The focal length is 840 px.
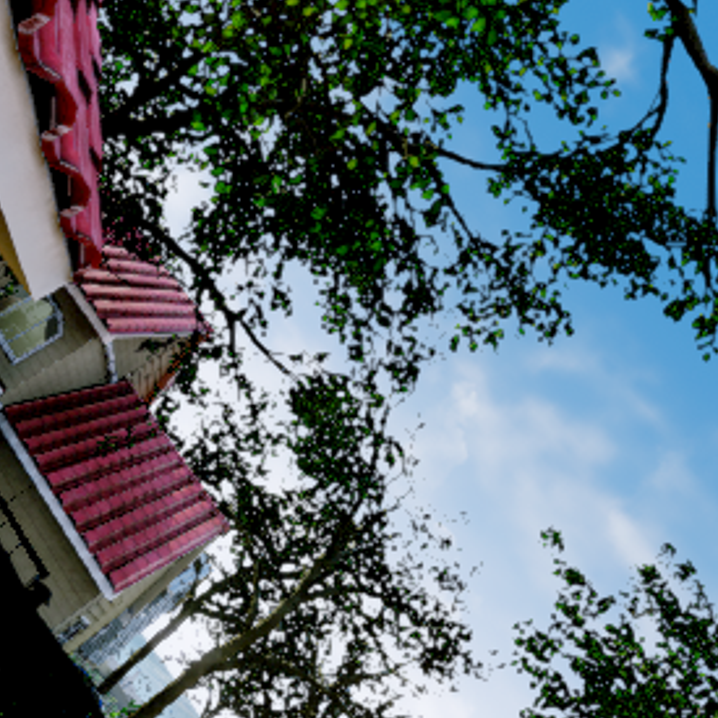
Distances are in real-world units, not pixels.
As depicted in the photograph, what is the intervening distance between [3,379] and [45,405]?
5.39 ft

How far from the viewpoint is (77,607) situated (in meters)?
20.0

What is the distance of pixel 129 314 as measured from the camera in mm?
22239

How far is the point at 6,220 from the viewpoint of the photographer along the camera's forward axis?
315 cm

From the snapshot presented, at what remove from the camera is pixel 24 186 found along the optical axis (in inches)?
120

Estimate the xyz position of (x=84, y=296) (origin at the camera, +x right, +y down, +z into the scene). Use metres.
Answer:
(-6.97, -1.69, 20.88)

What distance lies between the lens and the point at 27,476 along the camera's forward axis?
20737 mm

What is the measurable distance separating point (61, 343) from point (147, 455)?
14.5 feet

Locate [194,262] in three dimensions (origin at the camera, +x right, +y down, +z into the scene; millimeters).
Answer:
(-3096, -1876, 15372)

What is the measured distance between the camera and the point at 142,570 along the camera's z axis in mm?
20722

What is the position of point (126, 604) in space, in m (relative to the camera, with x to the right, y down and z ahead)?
(-6.67, 6.70, 25.04)

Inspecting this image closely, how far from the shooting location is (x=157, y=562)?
840 inches

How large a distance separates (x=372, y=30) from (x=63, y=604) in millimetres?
14530

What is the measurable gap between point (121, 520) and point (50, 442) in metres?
2.60

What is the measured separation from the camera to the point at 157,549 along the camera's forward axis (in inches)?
848

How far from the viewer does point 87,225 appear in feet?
11.7
